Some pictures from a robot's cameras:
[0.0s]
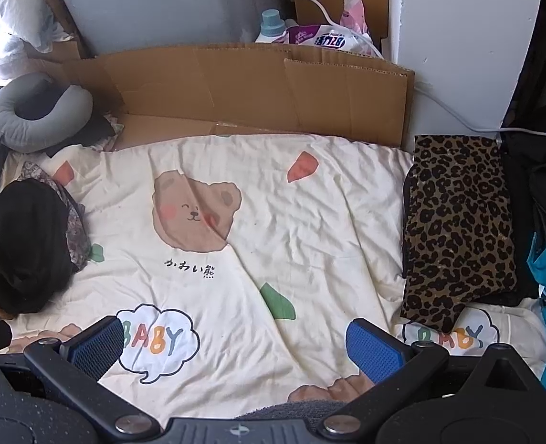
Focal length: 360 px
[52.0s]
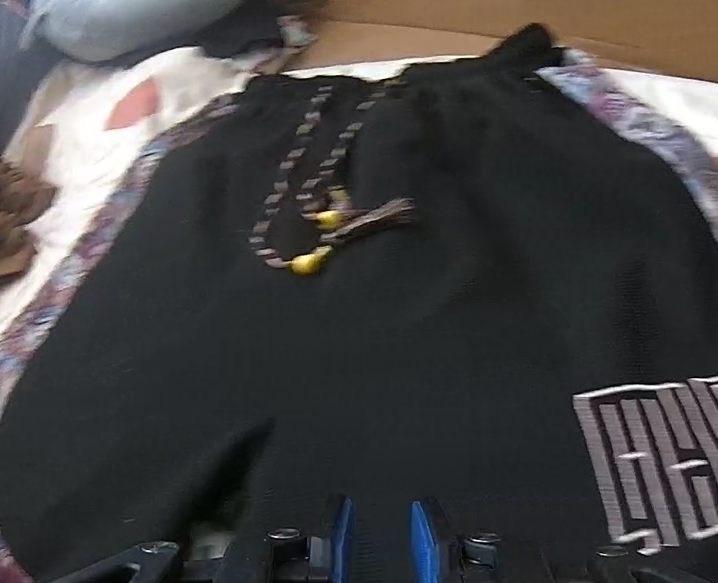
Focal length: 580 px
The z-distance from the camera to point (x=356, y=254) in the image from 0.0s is 0.59 meters.
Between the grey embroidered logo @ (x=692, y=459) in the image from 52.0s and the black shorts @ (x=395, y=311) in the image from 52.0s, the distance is 0.16 meters.
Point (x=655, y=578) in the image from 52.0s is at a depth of 0.07 meters.
